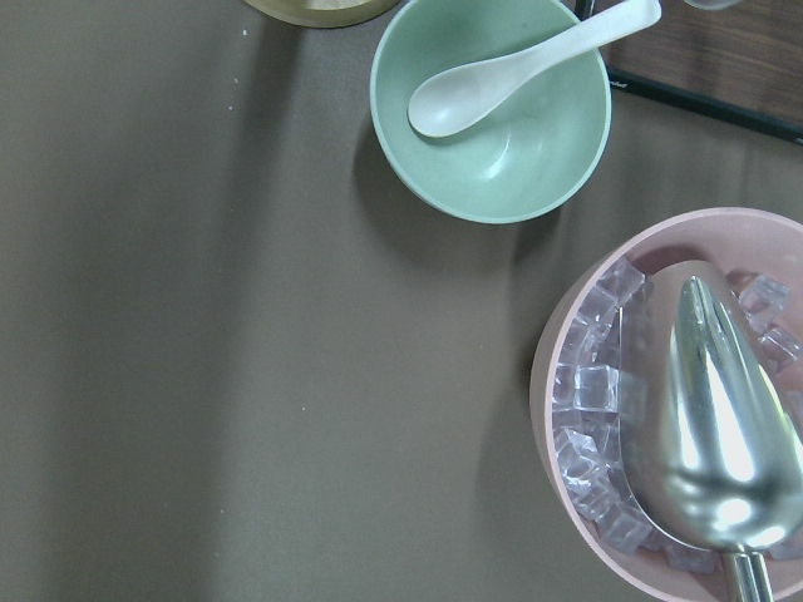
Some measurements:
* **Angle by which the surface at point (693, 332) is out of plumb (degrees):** 56
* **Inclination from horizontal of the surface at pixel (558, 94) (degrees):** 57
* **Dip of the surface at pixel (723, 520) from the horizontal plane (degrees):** 33
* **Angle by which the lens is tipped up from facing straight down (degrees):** 8
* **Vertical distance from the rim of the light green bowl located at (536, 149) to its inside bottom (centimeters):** 5.1
